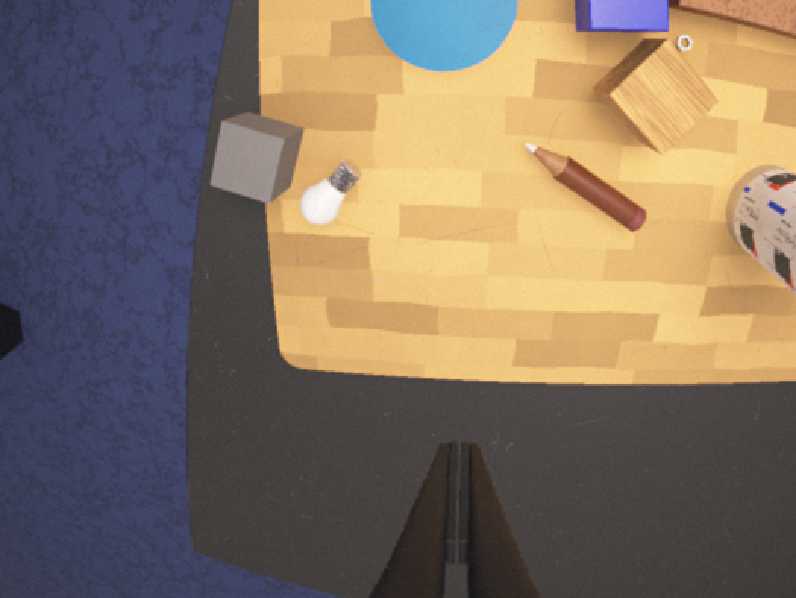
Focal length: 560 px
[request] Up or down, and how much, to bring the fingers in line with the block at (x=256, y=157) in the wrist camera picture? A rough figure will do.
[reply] 42 mm up
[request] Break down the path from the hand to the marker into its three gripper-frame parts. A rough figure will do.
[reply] 83 mm to the right / 18 mm up / 231 mm forward
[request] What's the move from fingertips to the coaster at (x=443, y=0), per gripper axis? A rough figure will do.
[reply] 13 mm to the left / 136 mm up / 244 mm forward
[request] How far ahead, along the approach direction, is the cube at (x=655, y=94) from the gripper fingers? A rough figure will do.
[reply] About 198 mm
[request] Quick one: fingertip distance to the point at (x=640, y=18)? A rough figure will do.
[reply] About 255 mm
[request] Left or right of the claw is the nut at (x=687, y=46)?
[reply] Right
